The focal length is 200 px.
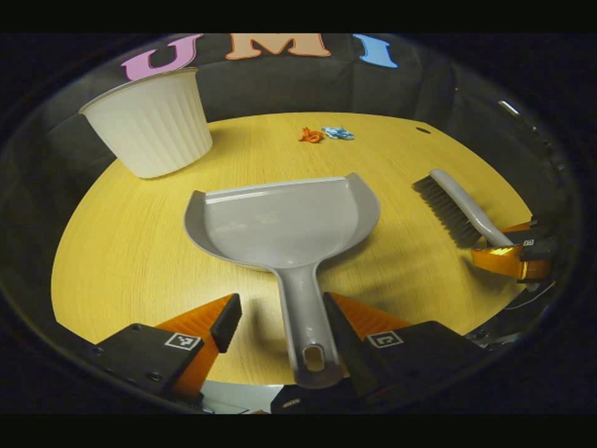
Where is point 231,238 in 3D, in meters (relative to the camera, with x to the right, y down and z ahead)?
(-0.066, 0.016, 0.187)

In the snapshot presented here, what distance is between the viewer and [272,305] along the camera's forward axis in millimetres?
152

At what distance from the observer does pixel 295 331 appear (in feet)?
0.367

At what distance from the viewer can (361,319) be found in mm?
94

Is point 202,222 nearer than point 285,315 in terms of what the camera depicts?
No

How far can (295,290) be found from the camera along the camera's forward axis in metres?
0.133

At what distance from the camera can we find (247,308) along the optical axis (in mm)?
148

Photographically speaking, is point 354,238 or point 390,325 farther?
point 354,238

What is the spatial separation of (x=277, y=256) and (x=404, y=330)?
12.9 cm

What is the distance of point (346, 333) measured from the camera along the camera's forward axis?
84 mm

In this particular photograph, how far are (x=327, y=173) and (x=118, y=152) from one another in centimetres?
33.6

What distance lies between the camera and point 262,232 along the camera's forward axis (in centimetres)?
19.3

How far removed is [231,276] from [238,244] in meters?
0.036

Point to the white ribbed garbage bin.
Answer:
[150,127]

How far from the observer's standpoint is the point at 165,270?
0.165 m

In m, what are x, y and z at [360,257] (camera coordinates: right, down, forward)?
(0.060, 0.036, 0.182)

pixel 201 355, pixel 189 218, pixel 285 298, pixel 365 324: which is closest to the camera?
pixel 201 355

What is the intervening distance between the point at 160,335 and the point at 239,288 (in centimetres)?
10.1
